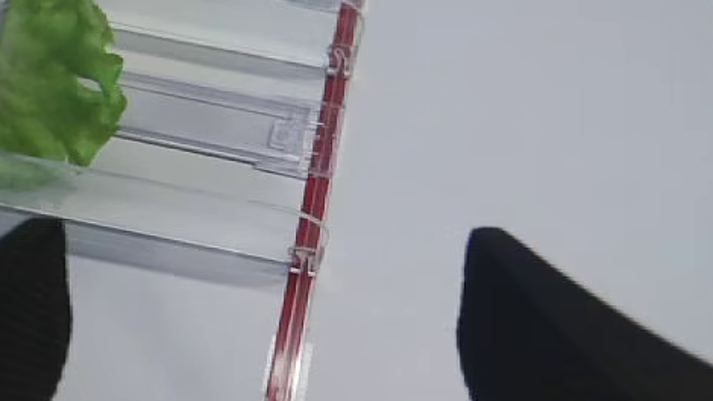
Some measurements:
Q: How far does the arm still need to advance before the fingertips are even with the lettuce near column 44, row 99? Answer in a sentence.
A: Depth-wise, along the approach, the lettuce near column 44, row 99 lies in front of the fingers by 176 mm.
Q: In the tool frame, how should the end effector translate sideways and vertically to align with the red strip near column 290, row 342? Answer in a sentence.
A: The in-plane displacement from the gripper axis to the red strip near column 290, row 342 amounts to 7 mm to the right and 133 mm down.
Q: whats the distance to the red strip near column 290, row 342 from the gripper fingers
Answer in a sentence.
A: The Euclidean distance from the gripper fingertips to the red strip near column 290, row 342 is 194 mm.
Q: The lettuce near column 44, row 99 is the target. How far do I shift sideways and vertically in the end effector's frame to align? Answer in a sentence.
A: In the tool frame, pointing the fingers straight at the lettuce near column 44, row 99 calls for a shift of 92 mm to the left and 39 mm down.
